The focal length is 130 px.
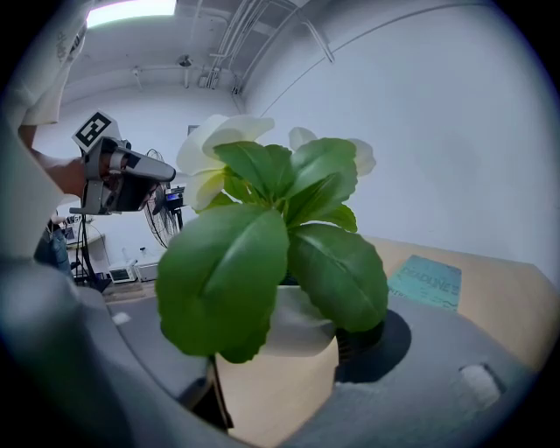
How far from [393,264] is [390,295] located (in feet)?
0.697

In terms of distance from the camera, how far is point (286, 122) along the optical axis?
1105 millimetres

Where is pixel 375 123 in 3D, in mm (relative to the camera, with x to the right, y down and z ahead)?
(520, -529, 525)

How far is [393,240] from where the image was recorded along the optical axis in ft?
1.829

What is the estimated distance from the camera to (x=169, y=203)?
79.0 cm

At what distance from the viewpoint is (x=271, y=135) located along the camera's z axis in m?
1.336

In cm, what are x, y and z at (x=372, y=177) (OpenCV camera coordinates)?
(50.7, -24.3, 61.9)

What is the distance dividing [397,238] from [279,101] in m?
1.600

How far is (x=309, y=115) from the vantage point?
2.876 feet

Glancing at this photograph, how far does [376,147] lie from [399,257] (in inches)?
22.29

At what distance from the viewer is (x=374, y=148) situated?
570 mm

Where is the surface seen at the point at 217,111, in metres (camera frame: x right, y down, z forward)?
(-1.001, -1.772, 1.654)

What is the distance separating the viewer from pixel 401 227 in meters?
0.528

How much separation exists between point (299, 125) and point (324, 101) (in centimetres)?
29.5

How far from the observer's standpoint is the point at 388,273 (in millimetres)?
302

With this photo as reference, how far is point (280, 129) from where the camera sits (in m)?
1.202

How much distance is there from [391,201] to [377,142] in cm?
32.6

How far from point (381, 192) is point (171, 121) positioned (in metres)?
2.612
